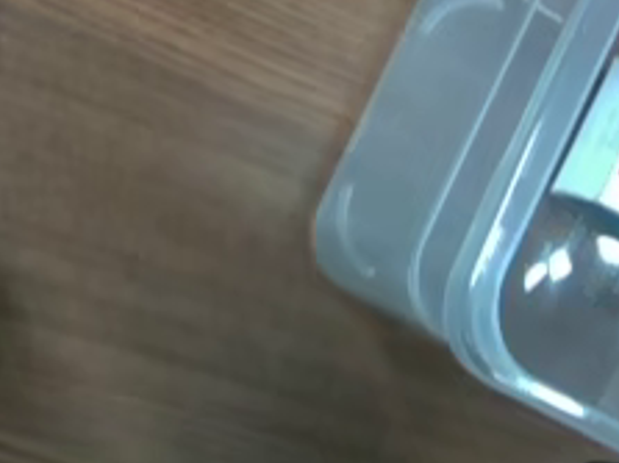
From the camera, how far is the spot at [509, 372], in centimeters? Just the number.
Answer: 20.6
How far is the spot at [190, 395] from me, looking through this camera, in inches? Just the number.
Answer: 10.8
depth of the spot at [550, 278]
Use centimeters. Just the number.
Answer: 32.6
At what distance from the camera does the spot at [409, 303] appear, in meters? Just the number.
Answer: 0.223
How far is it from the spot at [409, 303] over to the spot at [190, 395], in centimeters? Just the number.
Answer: 8.6
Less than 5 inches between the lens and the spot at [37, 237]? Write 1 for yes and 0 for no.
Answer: 0
